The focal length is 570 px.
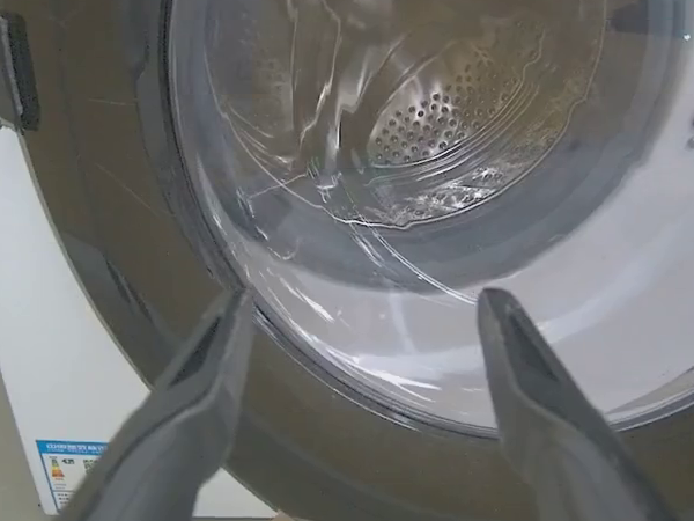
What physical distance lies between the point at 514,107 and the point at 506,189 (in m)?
0.061

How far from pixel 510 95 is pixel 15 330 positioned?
40.6cm

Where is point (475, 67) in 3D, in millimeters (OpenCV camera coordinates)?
(87, -132, 385)

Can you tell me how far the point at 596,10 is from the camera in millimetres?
358

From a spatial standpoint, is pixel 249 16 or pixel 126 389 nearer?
pixel 249 16

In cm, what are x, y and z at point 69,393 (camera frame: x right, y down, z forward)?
(-23.0, 11.0, 47.2)

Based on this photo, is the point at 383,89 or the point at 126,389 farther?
the point at 126,389

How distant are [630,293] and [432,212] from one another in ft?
0.582

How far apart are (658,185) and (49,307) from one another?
18.26 inches

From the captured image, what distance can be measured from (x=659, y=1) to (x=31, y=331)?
0.499 m

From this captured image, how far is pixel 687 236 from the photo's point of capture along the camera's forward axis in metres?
0.427

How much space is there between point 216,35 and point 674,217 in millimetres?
356

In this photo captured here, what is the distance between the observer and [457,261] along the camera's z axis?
0.441 metres

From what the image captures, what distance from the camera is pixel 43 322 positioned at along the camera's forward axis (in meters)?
0.434

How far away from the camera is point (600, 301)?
0.455m

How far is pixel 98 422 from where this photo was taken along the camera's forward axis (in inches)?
19.32

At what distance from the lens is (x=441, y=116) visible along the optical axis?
0.403 meters

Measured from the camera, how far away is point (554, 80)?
0.385 m

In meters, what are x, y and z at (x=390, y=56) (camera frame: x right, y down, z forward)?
(0.028, -0.138, 0.383)

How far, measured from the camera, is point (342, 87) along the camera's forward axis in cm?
39.2
